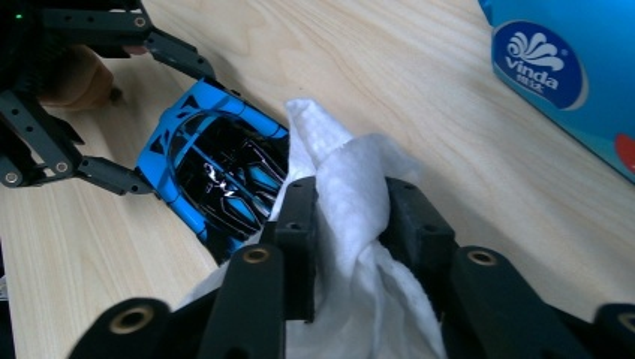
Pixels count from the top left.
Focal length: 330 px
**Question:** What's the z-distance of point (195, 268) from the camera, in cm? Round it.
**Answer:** 17

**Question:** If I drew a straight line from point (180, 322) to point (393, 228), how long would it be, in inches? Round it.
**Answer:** 2

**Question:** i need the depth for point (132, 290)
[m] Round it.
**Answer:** 0.18

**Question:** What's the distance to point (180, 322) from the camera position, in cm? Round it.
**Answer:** 6

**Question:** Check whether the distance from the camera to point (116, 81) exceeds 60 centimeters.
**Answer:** No

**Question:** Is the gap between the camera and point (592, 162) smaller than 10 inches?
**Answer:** Yes

